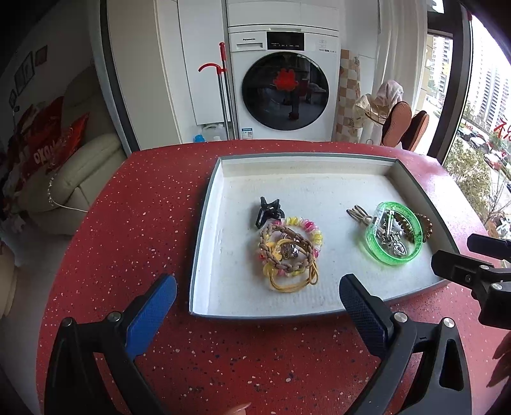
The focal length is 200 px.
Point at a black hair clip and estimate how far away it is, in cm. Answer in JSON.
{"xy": [270, 211], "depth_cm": 21.5}
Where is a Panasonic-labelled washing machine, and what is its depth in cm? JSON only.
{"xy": [284, 68], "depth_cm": 82.1}
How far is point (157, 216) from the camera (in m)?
0.245
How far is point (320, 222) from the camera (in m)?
0.219
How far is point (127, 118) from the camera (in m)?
0.749
